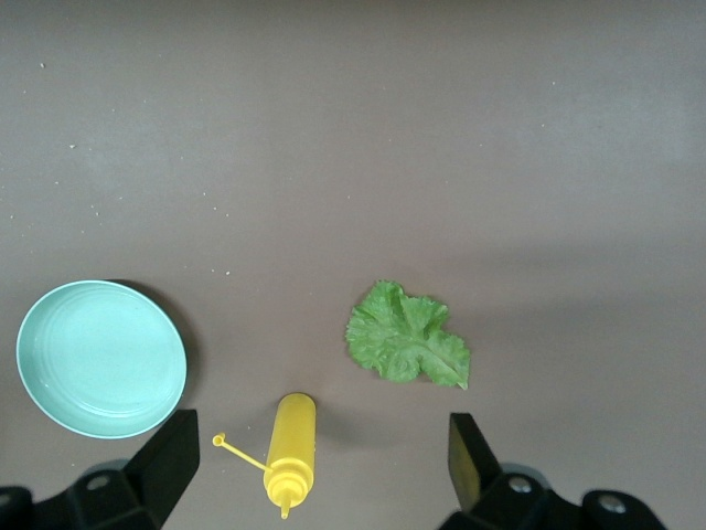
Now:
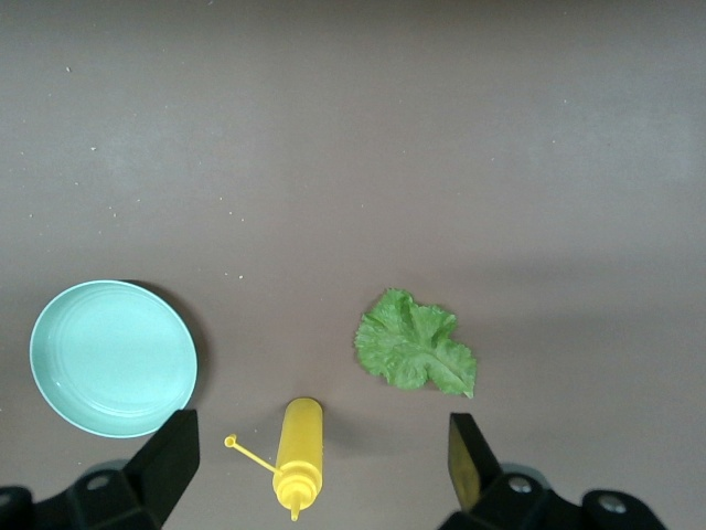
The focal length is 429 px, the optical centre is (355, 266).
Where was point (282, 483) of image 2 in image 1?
[273, 480]
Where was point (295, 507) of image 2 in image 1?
[285, 505]
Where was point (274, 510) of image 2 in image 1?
[270, 507]
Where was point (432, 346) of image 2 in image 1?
[424, 337]
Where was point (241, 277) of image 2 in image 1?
[227, 273]
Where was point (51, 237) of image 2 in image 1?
[33, 238]
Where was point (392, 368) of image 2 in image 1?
[384, 361]
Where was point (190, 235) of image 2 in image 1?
[174, 232]
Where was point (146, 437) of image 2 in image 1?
[141, 437]
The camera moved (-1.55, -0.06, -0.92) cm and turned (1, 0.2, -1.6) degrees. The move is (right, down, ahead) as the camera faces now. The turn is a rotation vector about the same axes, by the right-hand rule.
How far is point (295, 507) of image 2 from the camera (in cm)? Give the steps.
Match in image 1: (285, 505)
Lens distortion: small
Corrected for the turn = (285, 505) rotated by (-1, -0.2, 1.6) degrees = (276, 513)
Parallax in x = 276 - 295 = -19 px
Pixels from centre = 276 - 355 = -79 px
Depth = (focal length * move right - pixels from centre * move ahead) / parallax = (429 * (-1.55) - (-79) * (-0.92)) / (-19) = (-664.95 - 72.68) / (-19) = -737.63 / (-19) = 38.8 cm
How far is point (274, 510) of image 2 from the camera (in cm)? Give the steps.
Match in image 1: (270, 507)
Lens distortion: small
Corrected for the turn = (270, 507) rotated by (-1, -0.2, 1.6) degrees = (261, 515)
Parallax in x = 261 - 274 = -13 px
Pixels from centre = 261 - 355 = -94 px
Depth = (focal length * move right - pixels from centre * move ahead) / parallax = (429 * (-1.55) - (-94) * (-0.92)) / (-13) = (-664.95 - 86.48) / (-13) = -751.43 / (-13) = 57.8 cm
